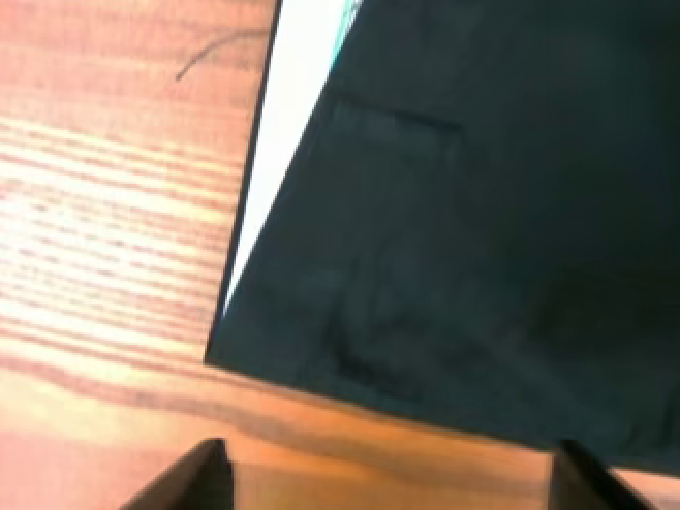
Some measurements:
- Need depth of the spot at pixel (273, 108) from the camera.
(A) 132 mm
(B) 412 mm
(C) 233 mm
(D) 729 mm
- (C) 233 mm
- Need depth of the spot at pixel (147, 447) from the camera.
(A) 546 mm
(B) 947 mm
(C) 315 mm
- (C) 315 mm
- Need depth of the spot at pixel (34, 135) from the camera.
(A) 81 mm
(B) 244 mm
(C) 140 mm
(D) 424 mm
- (B) 244 mm
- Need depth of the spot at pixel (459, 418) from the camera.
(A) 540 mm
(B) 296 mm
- (B) 296 mm
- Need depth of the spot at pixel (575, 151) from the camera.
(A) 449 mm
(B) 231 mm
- (B) 231 mm
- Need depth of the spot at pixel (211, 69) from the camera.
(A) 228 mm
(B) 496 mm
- (A) 228 mm
